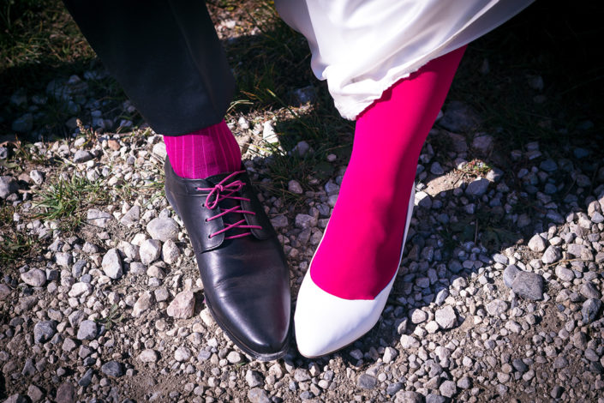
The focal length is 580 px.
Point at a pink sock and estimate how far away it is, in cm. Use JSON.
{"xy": [379, 184], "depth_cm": 61.7}
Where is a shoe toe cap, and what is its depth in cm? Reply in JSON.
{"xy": [332, 319], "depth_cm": 61.7}
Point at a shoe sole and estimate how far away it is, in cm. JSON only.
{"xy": [224, 327], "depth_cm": 63.8}
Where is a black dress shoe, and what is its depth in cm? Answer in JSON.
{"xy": [236, 259], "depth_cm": 65.3}
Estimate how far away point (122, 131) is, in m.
0.85
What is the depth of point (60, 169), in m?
0.82
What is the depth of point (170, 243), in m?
0.73
